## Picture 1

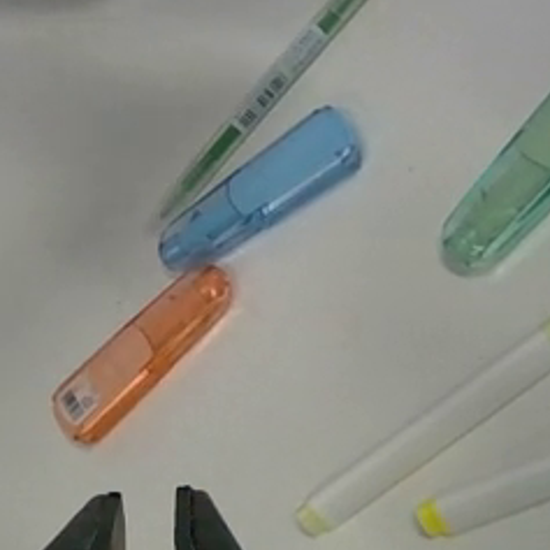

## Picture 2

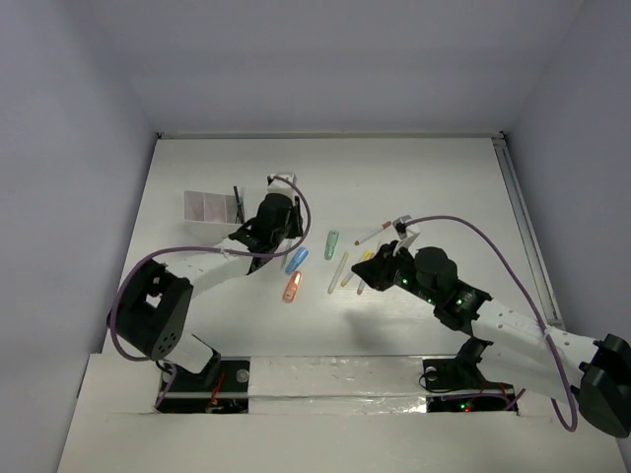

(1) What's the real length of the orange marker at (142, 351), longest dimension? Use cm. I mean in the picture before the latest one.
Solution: 8.6 centimeters.
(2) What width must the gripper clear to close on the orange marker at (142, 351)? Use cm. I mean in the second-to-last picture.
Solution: 2.4 centimeters.
